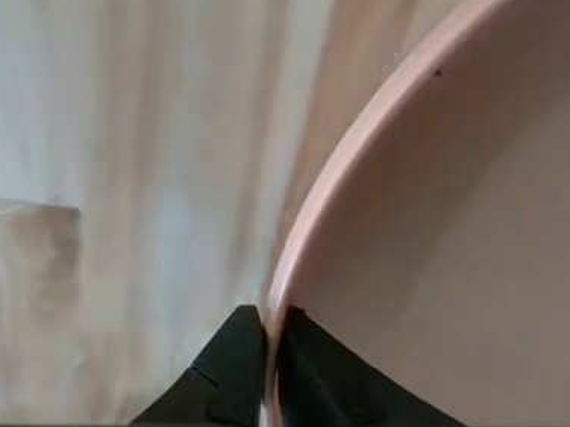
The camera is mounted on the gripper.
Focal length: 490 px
The photo places the beige plate @ x=494, y=262 at a depth of 11.4 centimeters.
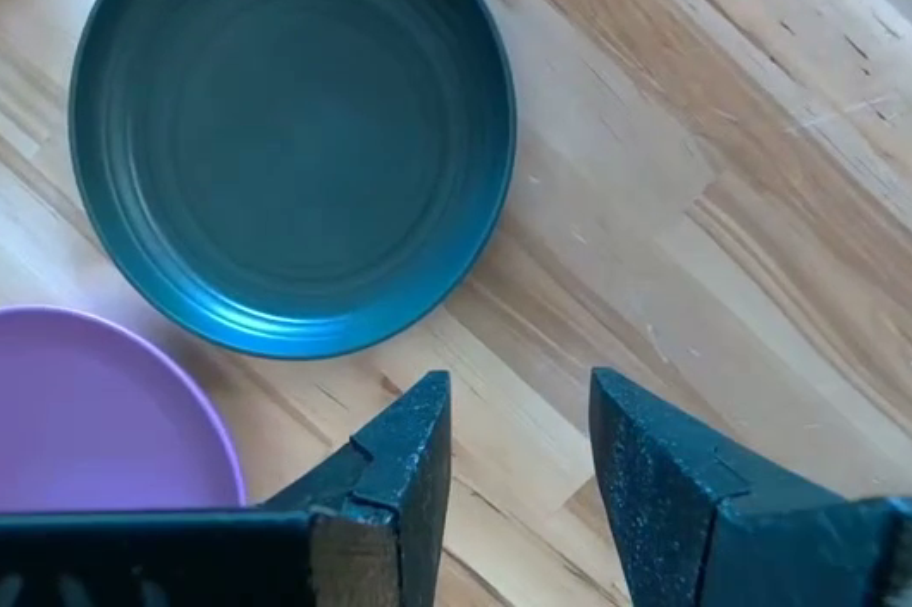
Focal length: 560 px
The photo places the dark green plate @ x=293, y=116 at a depth of 25.9 centimeters.
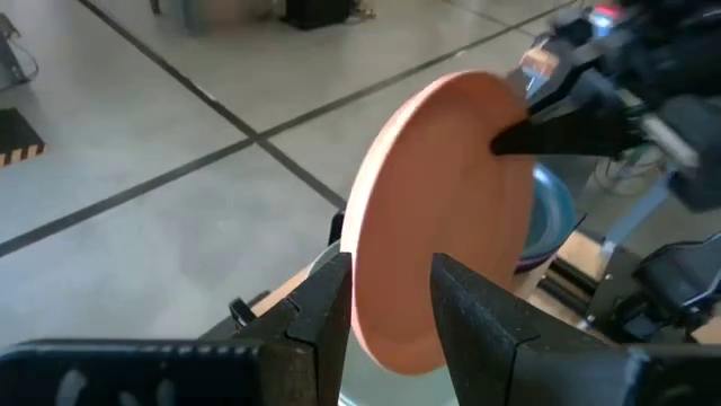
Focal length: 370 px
The photo places the terracotta plate @ x=442, y=195 at a depth of 24.5 centimeters.
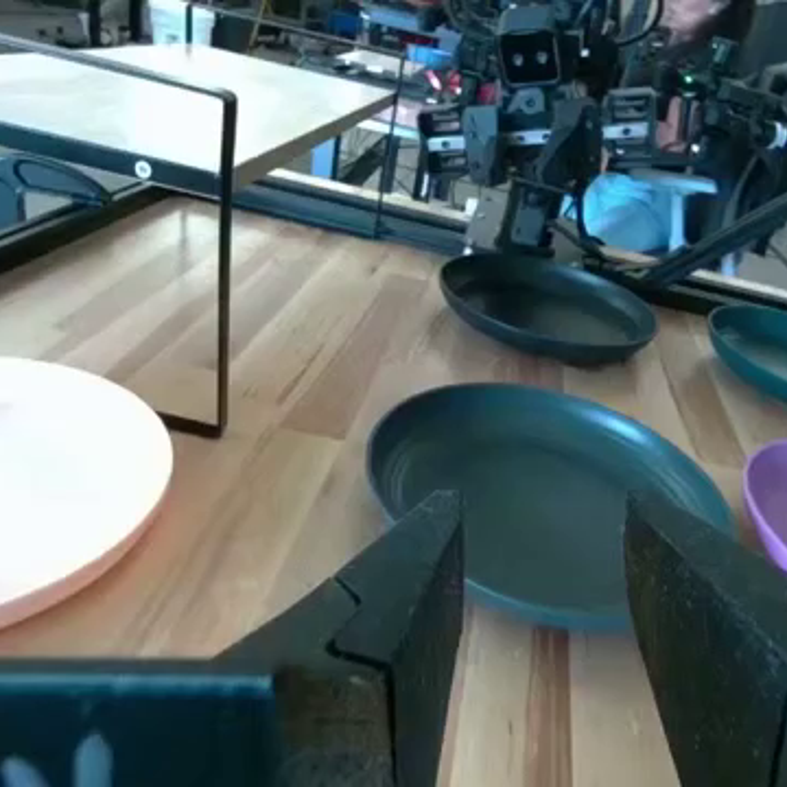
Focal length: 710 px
The photo places the central charcoal round plate @ x=541, y=457 at a depth of 43.7 centimeters.
